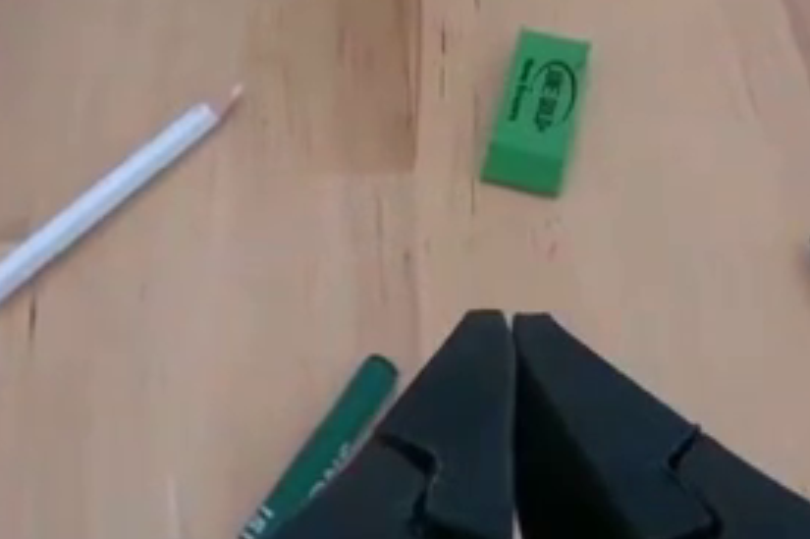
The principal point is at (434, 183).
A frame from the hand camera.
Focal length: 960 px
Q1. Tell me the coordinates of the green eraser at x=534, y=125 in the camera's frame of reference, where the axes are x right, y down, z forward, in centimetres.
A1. (2.8, -1.5, 24.3)

